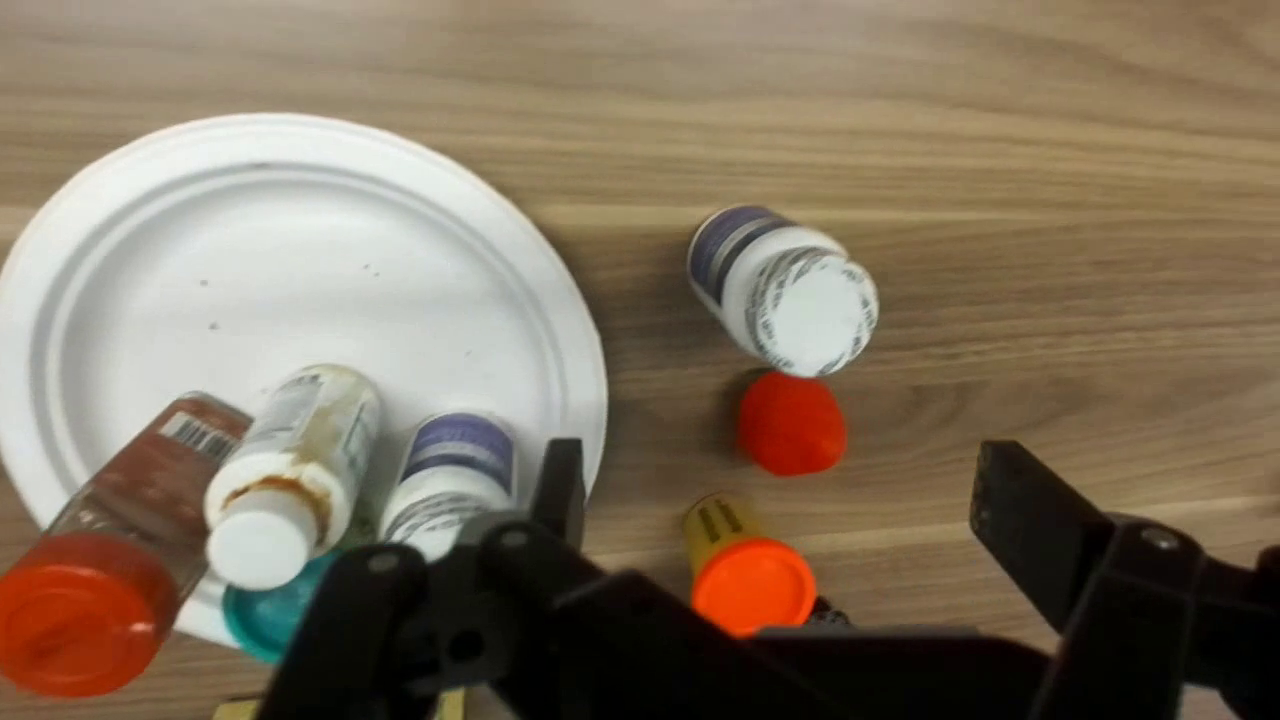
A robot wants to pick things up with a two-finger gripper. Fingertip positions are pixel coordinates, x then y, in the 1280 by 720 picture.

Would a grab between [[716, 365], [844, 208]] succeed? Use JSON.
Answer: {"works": true}

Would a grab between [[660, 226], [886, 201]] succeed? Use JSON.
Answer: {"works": false, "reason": "slips"}

